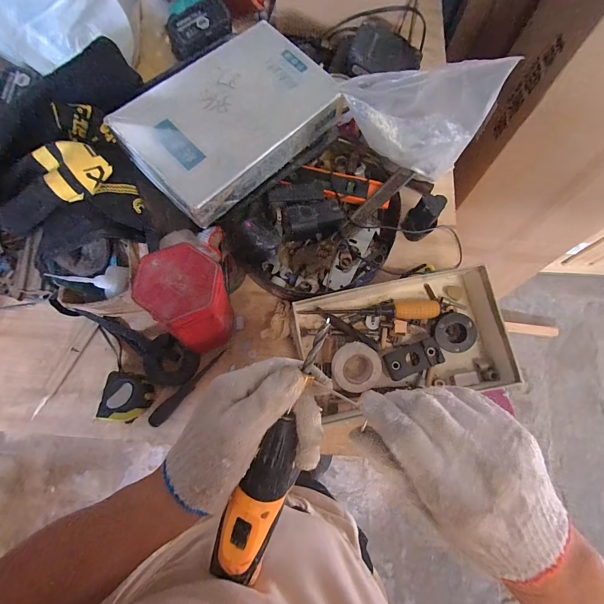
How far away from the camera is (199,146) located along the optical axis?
0.40 meters

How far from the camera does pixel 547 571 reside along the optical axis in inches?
7.78

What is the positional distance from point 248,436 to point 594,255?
6.289ft

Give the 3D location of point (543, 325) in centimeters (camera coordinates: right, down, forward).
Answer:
(125.2, 12.1, 160.1)

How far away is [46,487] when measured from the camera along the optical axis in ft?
4.47

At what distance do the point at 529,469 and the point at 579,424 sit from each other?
1.76 metres

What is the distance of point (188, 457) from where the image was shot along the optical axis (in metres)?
0.24

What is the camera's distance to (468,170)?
2.501ft

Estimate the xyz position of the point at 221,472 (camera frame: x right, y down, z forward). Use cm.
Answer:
(-6.1, 12.9, 23.3)

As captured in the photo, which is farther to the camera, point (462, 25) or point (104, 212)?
point (462, 25)

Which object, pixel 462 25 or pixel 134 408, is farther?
pixel 462 25

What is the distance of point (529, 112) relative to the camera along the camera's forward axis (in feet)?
1.85

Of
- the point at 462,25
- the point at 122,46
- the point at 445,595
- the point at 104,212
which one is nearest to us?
the point at 104,212

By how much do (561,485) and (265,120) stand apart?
1918 millimetres

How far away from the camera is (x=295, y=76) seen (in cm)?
43.5

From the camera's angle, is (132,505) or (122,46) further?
(122,46)

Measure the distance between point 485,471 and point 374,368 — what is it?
10.02 inches

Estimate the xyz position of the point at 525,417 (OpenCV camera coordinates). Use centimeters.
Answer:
(104.2, 54.0, 144.1)

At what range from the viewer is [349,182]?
20.09 inches

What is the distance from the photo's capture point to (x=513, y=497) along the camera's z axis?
7.19 inches

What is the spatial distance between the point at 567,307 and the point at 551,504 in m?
1.81

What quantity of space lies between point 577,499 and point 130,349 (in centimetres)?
195.3

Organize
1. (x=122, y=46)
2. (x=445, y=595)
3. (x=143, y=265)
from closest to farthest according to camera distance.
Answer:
1. (x=143, y=265)
2. (x=122, y=46)
3. (x=445, y=595)
